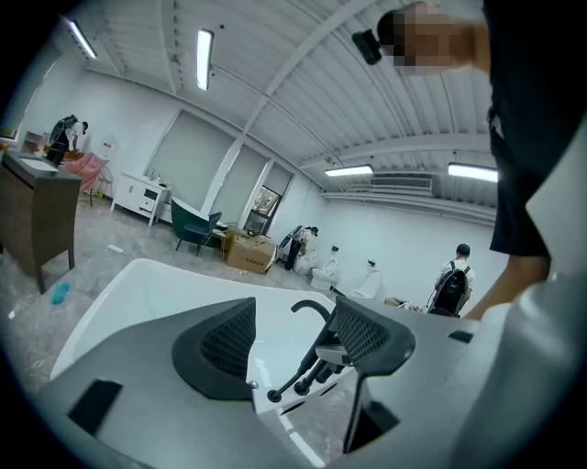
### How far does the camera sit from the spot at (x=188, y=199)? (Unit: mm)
2679

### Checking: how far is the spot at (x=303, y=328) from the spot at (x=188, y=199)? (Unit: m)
3.421

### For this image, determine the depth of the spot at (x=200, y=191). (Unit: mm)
2794

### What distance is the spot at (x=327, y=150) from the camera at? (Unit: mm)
2372

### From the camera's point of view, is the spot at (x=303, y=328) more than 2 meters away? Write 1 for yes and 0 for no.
0

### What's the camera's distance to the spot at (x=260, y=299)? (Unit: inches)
35.0

